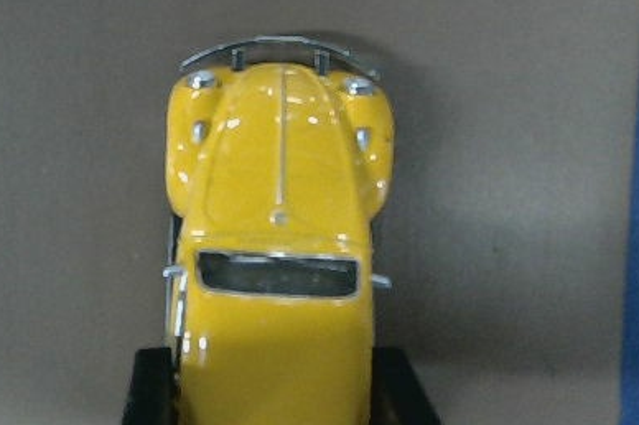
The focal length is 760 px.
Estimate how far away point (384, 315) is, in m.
0.182
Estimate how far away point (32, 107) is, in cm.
18.2
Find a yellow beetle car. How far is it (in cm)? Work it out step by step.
Location: (277, 121)
Opposite edges: (165, 270), (371, 273)
Span in the image = √((371 - 165)² + (273 - 270)²) = 206 px
Actual span ≈ 4.0 cm
Distance = focal length · actual span / span in the image = 760 · 4.0 / 206 = 14.8 cm
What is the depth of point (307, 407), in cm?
13.4
